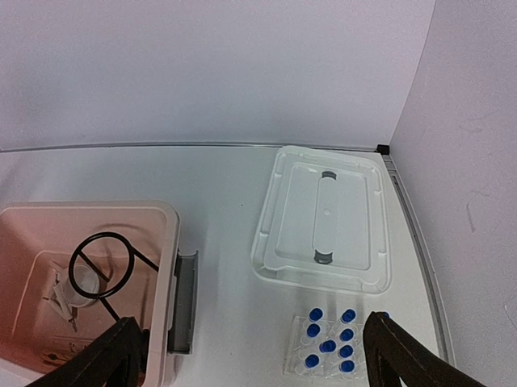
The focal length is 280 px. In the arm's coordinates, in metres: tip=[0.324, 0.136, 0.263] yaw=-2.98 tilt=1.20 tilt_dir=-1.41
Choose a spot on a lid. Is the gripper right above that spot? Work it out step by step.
Lid: pixel (321, 234)
Going straight down, the gripper lands at: (253, 381)
Offset right in the image ≈ 0.114 m
Offset up in the image ≈ 0.222 m
Image right, in the arm's axes = (cos(yaw), sin(yaw)) = (cos(-2.98), sin(-2.98)) = (-0.987, -0.161)
Image up, in the arm's axes = (-sin(yaw), cos(yaw)) = (0.161, -0.987)
Move = offset right * image right + offset up * image up = 0.114 * (-0.987, -0.161) + 0.222 * (0.161, -0.987) = (-0.077, -0.237) m
Goal = tip + move = (0.324, 0.136) + (-0.077, -0.237) = (0.247, -0.101) m
Length of the move = sqrt((-0.077)^2 + (-0.237)^2) = 0.249 m
Lined up (within 0.02 m)? 0.249 >= 0.02, so no
